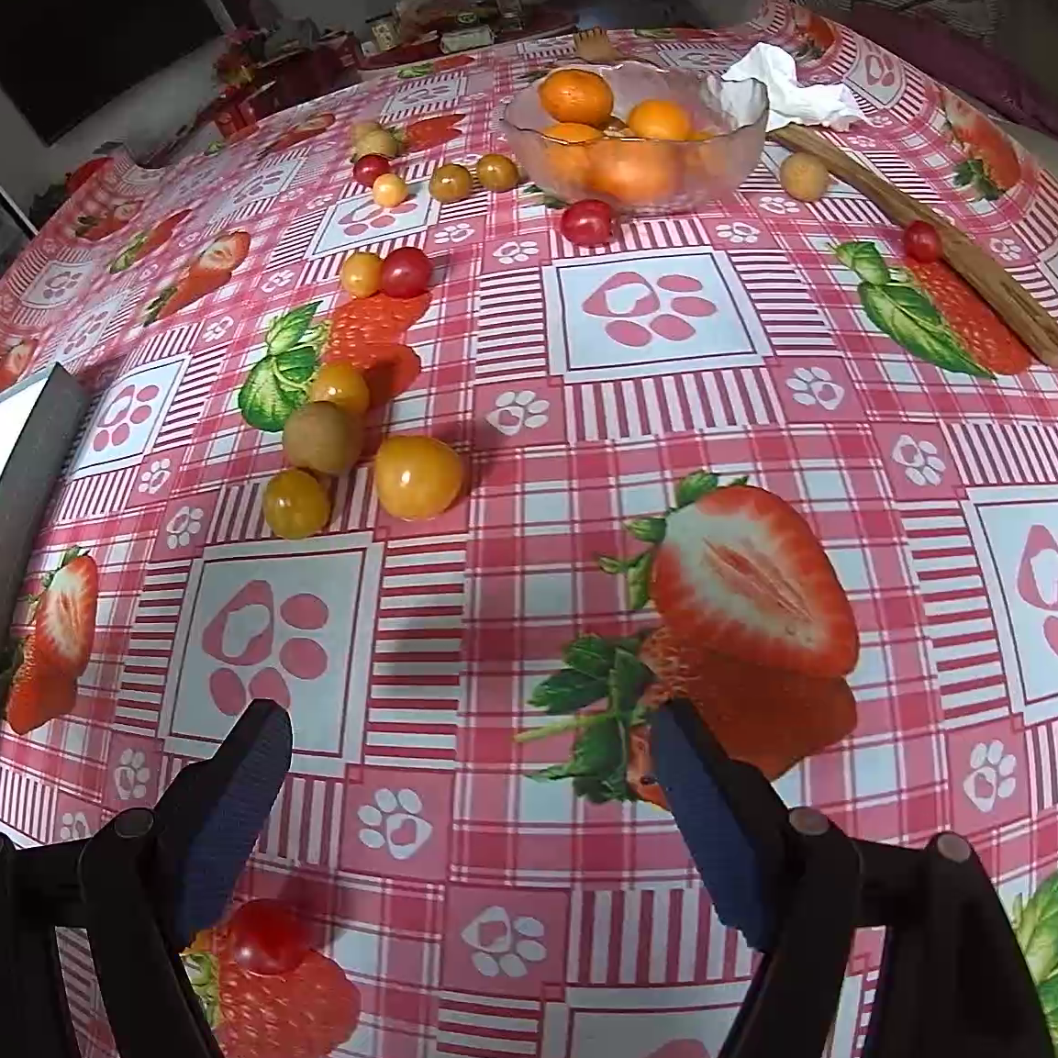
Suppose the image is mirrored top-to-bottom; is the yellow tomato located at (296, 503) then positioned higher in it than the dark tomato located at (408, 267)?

yes

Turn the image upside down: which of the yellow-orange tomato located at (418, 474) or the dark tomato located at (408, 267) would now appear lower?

the dark tomato

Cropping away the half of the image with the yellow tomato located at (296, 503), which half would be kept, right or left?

right

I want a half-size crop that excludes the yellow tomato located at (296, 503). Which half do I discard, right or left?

left

